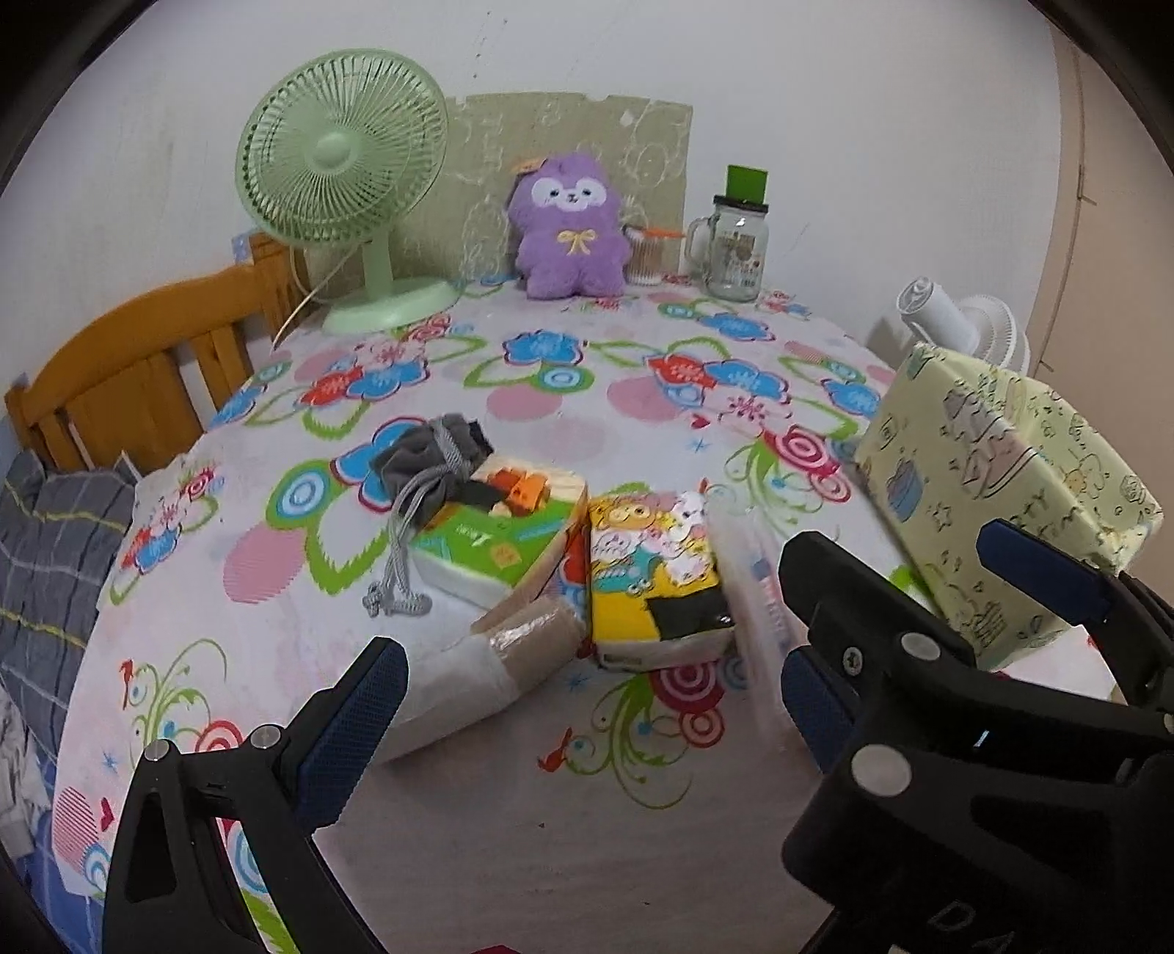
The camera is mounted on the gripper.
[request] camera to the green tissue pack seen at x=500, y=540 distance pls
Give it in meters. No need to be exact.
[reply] Approx. 0.18 m
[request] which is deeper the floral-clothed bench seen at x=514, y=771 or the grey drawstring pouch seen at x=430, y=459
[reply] The grey drawstring pouch
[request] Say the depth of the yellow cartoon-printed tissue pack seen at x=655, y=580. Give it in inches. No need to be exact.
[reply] Approx. 7 in
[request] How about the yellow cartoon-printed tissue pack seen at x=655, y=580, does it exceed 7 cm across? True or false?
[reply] False
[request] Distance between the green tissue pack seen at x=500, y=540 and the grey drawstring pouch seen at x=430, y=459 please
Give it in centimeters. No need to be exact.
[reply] Approx. 6 cm
